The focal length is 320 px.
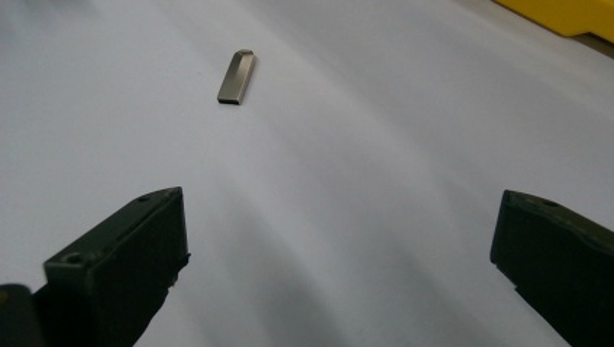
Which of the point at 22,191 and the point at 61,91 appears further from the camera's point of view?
the point at 61,91

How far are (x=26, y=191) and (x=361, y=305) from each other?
164 mm

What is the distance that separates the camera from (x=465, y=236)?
5.00 inches

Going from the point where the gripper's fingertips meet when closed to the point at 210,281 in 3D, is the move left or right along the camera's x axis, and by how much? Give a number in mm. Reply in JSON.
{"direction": "left", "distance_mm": 47}

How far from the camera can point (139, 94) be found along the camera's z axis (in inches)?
6.99

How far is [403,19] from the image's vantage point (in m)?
0.195

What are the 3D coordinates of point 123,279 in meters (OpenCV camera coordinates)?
(-0.035, 0.021, 0.061)

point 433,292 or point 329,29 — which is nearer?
point 433,292

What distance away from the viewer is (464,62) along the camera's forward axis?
17.4cm

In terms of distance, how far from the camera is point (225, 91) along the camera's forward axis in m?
0.170

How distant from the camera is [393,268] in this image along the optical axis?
4.83 inches

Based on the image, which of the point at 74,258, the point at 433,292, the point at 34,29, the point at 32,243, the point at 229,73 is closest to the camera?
the point at 74,258

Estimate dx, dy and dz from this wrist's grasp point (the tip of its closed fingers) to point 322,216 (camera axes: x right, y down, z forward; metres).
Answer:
(-0.002, 0.012, 0.023)

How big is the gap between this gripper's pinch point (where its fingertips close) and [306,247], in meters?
0.030

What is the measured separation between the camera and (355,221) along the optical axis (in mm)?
133

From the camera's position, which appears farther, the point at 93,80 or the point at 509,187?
the point at 93,80

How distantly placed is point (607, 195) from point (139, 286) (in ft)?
0.574

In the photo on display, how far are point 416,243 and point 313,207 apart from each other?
0.045 meters

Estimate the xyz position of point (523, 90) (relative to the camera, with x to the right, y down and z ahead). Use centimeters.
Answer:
(11.3, -4.3, 16.2)

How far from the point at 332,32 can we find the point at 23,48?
0.201 metres

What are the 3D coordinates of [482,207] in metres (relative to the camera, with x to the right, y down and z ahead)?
(0.075, 0.015, 0.132)

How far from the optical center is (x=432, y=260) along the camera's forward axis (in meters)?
0.123

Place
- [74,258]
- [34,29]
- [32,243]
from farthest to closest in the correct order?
[34,29]
[32,243]
[74,258]

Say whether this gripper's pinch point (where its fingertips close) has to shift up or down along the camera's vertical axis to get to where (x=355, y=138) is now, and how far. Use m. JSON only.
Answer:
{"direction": "up", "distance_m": 0.024}

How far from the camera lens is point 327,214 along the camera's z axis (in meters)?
0.135

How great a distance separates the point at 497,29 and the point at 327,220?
0.517 ft

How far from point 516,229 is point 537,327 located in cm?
5.8
